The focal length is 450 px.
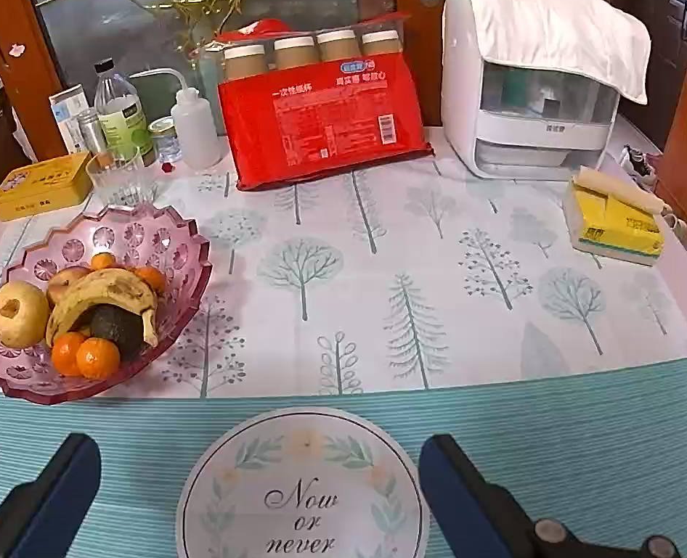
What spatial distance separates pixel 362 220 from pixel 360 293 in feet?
0.409

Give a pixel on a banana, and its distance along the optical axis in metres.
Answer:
[102,292], 0.372 metres

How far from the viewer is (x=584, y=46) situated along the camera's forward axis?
0.456 m

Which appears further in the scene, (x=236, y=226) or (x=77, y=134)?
(x=77, y=134)

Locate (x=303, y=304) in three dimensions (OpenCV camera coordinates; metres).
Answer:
(-0.042, 0.027, 0.469)

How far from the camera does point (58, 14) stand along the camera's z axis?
1.801ft

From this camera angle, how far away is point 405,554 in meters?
0.295

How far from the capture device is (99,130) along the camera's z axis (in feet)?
2.096

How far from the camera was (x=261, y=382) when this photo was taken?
0.401m

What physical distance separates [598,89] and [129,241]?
2.216 ft

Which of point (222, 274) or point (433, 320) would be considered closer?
point (433, 320)

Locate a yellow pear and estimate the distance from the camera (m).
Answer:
(17, 313), 0.352 m

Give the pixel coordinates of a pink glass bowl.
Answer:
(184,250)

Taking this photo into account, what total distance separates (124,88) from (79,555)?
0.643m

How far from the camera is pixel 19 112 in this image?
2.153 feet

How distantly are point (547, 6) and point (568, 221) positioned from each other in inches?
11.36

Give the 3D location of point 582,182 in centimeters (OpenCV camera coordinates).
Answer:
(31.8, -12.9, 51.5)

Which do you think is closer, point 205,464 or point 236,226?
point 205,464

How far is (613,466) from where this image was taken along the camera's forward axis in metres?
0.335

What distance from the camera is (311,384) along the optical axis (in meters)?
0.402
